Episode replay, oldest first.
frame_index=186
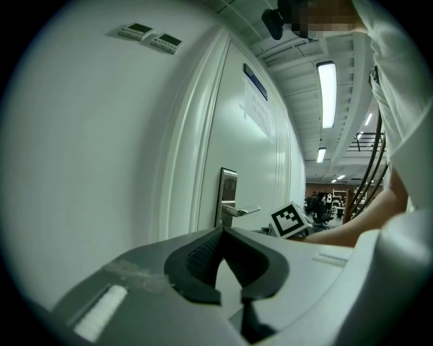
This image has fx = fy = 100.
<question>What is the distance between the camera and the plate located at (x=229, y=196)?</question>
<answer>12.6 inches</answer>
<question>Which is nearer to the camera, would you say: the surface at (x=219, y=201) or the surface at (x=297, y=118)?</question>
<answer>the surface at (x=219, y=201)</answer>
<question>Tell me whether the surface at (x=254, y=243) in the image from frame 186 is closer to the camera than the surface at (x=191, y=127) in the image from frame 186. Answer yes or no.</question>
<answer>yes</answer>
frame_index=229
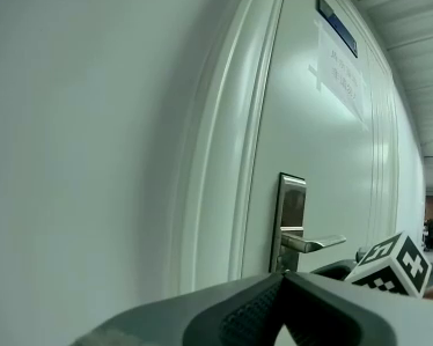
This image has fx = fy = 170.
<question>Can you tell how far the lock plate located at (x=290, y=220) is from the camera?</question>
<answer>11.8 inches</answer>
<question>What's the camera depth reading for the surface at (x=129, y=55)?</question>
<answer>8.2 inches</answer>
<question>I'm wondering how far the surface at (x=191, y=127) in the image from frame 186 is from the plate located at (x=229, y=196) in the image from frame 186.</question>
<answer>9.0 inches</answer>
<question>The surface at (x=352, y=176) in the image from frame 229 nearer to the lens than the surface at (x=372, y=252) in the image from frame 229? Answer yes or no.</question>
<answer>no</answer>
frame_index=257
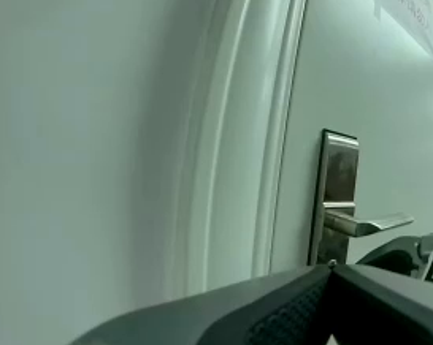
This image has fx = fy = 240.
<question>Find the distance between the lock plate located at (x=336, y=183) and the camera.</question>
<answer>12.0 inches</answer>
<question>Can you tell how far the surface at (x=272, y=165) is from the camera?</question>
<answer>10.8 inches</answer>
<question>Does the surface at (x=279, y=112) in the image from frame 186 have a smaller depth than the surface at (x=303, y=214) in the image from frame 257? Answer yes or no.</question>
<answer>no</answer>
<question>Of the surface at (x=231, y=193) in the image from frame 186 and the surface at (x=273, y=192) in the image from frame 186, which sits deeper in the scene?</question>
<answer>the surface at (x=273, y=192) in the image from frame 186</answer>
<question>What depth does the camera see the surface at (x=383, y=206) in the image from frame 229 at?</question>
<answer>21.6 inches</answer>
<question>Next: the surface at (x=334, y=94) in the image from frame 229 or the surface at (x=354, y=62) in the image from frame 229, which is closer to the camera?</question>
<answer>the surface at (x=334, y=94) in the image from frame 229</answer>
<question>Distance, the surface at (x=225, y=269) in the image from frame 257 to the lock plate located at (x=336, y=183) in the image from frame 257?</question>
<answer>7.3 inches</answer>
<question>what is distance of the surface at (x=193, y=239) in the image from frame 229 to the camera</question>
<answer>8.3 inches</answer>
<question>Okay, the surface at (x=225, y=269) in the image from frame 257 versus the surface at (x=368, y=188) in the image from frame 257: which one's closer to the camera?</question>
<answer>the surface at (x=225, y=269) in the image from frame 257</answer>
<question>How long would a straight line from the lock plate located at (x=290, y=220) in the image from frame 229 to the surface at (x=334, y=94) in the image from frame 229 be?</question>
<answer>15.0 inches</answer>
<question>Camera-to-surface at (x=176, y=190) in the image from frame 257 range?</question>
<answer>9.7 inches</answer>
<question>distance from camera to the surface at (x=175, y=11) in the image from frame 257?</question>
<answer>8.7 inches</answer>
